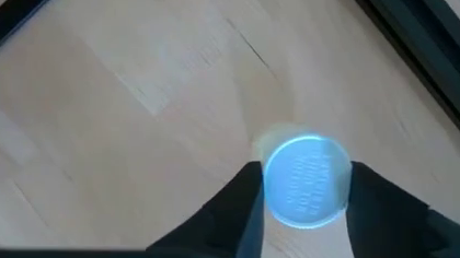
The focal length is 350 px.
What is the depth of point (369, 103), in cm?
16.7
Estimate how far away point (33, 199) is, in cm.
16.5
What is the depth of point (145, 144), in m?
0.165
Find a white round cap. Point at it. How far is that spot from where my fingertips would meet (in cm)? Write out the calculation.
Where the fingertips would meet: pixel (302, 185), depth ≈ 10.9 cm
White round cap: pixel (308, 164), depth ≈ 9.9 cm
Forward = object depth - fingertip depth = 9.9 - 10.9 = -1.0 cm
Right of the fingertips ≈ 0.1 cm
Down from the fingertips ≈ -0.8 cm
Distance = √(forward² + right² + down²) = √((-1.0)² + 0.1² + (-0.8)²) = 1.3 cm
